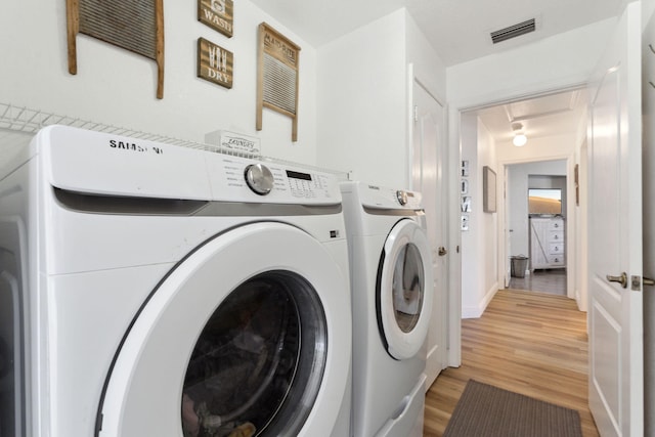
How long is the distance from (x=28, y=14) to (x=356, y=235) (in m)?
1.33

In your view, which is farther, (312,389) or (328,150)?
(328,150)

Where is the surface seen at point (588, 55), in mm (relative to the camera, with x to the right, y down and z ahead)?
(1643, -1023, 1909)

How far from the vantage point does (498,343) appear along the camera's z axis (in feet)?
9.04

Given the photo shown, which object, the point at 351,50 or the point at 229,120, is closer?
the point at 229,120

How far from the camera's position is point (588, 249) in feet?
5.86

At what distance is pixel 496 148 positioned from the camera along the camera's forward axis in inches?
188

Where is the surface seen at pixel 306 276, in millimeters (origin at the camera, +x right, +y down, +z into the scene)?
(-47, 132, 686)

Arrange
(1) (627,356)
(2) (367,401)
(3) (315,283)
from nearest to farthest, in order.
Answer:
(3) (315,283) → (2) (367,401) → (1) (627,356)

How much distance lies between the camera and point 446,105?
7.92ft

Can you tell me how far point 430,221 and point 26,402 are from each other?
80.5 inches

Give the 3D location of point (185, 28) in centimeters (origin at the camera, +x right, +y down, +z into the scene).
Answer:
(-67, -90, 144)

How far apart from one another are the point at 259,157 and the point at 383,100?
3.60 feet

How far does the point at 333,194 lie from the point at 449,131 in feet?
6.22

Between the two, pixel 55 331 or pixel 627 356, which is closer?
pixel 55 331

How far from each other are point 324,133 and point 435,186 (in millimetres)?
893

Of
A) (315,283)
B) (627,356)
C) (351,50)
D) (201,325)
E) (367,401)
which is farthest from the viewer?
(351,50)

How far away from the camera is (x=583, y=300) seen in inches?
139

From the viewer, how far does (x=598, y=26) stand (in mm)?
1880

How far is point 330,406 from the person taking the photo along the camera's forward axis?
2.36ft

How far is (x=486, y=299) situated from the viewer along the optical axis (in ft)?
12.7

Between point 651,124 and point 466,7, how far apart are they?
112 cm

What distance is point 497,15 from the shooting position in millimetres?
1836
